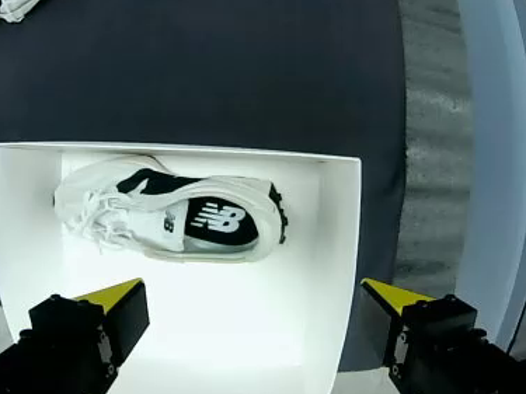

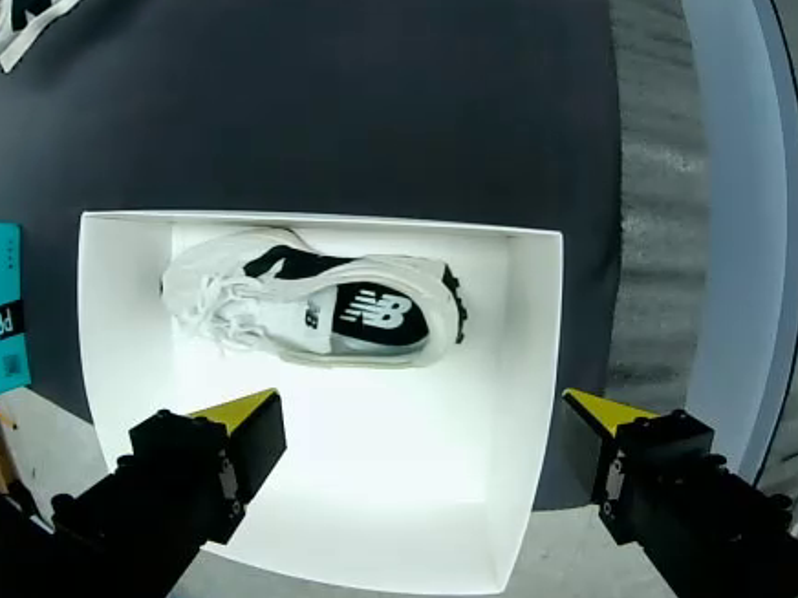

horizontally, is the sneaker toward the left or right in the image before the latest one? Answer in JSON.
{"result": "left"}
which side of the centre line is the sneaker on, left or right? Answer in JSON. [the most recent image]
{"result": "left"}
